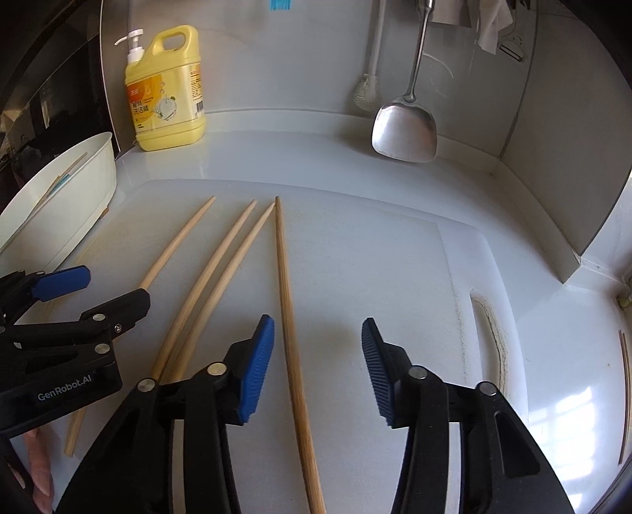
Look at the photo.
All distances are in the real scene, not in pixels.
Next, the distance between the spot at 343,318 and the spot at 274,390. approx. 5.5 cm
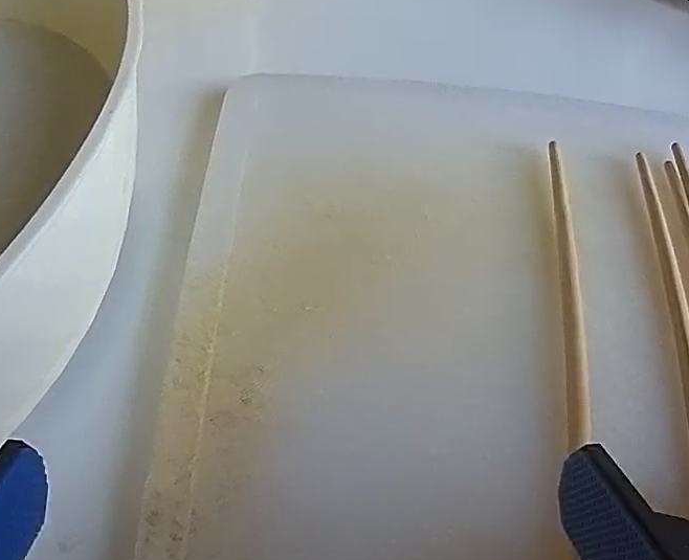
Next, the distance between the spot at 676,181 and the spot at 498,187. approx. 8.0 cm
